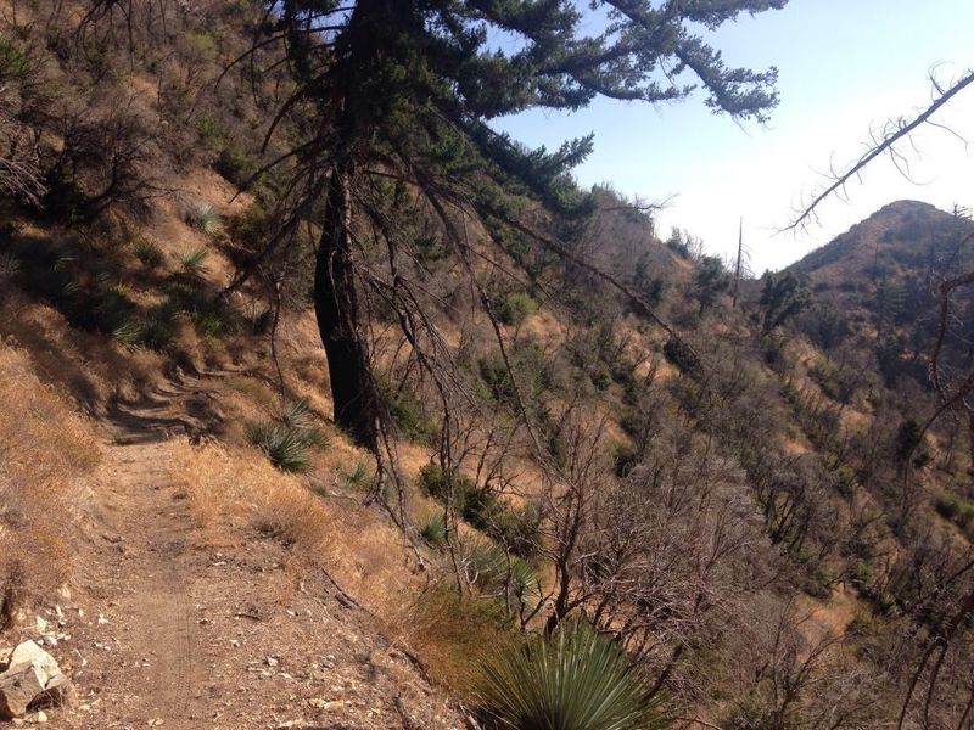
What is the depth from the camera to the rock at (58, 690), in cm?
331.1
